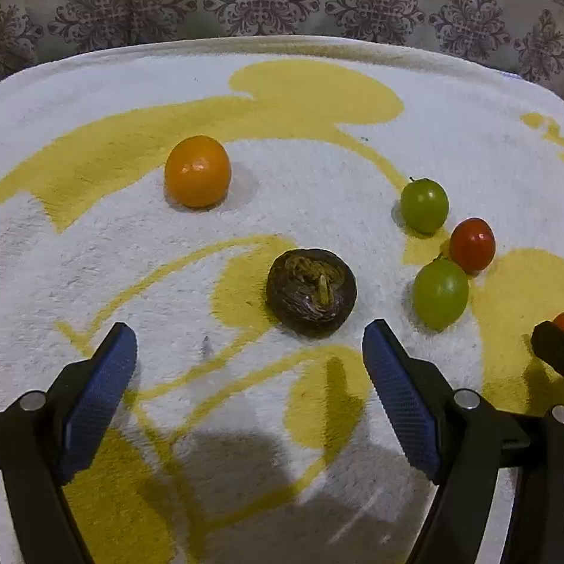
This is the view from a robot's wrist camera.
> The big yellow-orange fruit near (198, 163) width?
Just about 0.04m.
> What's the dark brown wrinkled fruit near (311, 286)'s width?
About 0.04m.
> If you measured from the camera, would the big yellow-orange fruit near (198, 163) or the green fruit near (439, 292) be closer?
Should be the green fruit.
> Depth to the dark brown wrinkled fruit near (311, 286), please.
Somewhere near 0.15m.
